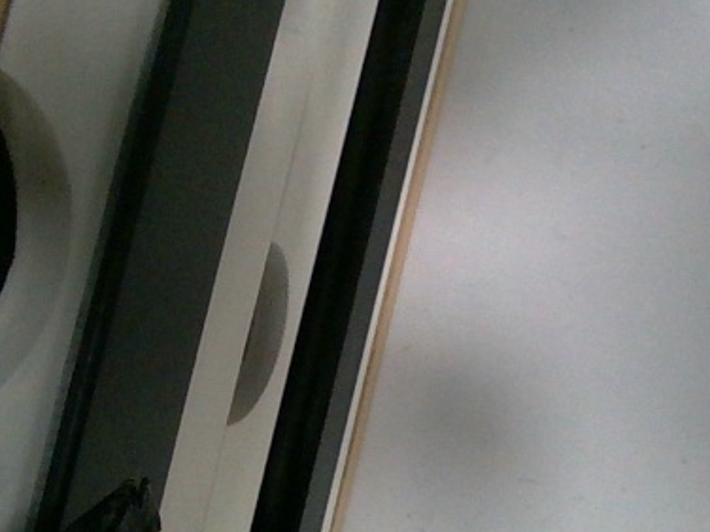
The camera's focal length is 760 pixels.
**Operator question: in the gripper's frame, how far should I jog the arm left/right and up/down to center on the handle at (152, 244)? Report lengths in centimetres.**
You'd move 3.9 centimetres to the left and 2.9 centimetres up.

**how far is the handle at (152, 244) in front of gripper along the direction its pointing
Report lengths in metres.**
Still 0.016 metres.

